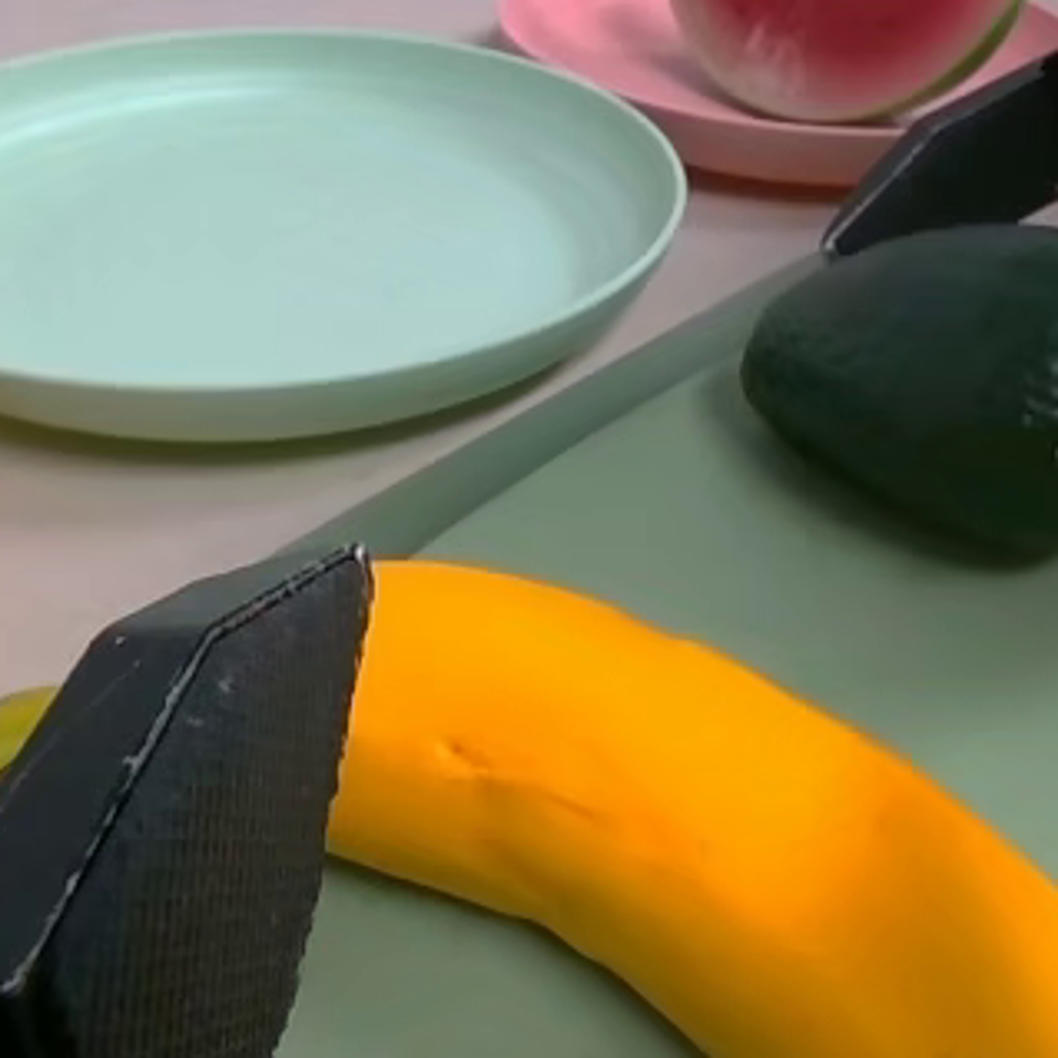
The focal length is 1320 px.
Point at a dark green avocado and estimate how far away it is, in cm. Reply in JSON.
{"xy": [933, 366], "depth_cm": 21.7}
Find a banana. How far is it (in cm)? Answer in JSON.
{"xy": [572, 767], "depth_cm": 14.8}
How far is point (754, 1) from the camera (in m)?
0.393
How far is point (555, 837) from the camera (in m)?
0.147
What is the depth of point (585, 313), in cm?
27.4
